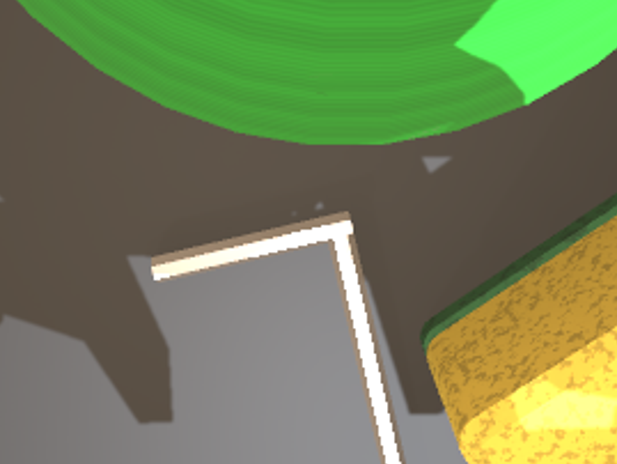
Between the surface at x=595, y=288 and the hex key at x=368, y=368, the one closer to the camera is the surface at x=595, y=288.
The segment joining the hex key at x=368, y=368 and the surface at x=3, y=375 has a length of five centimetres.
From the viewpoint of this photo, the surface at x=271, y=343 is thirteen centimetres away.
In camera coordinates, the surface at x=597, y=368 has a depth of nine centimetres.
Along the camera's viewing axis, the surface at x=3, y=375 is thirteen centimetres out.
